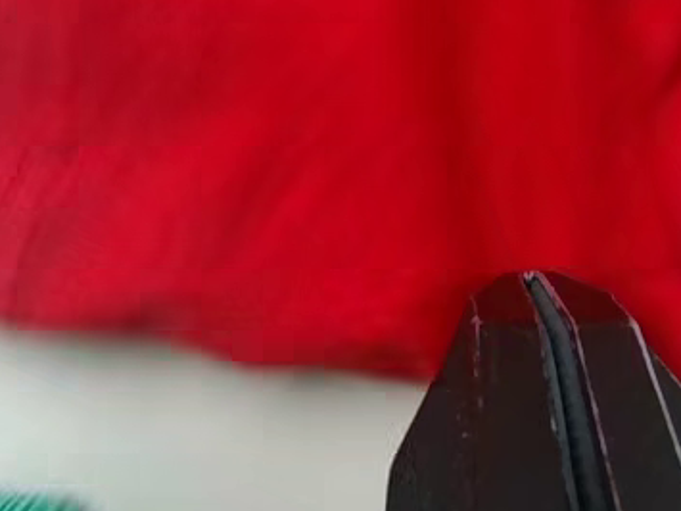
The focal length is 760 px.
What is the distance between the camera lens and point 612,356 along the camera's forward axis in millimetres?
67

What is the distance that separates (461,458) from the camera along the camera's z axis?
0.06 metres

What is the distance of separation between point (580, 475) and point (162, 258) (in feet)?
0.24

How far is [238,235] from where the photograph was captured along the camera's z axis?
10.8 centimetres

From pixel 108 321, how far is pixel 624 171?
78 mm

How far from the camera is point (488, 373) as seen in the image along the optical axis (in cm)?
6.7

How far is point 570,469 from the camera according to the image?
5.9cm

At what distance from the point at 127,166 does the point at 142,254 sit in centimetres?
1.5

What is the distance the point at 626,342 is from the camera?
6.9cm

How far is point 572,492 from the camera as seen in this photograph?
0.06 metres

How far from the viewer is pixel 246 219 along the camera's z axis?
10.9 centimetres

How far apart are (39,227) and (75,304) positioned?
1.4 cm

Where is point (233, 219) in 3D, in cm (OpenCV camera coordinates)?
(-1.5, -0.5, 11.0)

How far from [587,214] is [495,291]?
2.6 cm

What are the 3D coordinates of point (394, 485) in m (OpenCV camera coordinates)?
(0.005, 0.019, 0.064)

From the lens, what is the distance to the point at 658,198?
10.1 cm

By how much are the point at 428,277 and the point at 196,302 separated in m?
0.03

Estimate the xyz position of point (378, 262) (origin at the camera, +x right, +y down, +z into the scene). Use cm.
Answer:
(0.5, 0.1, 10.0)
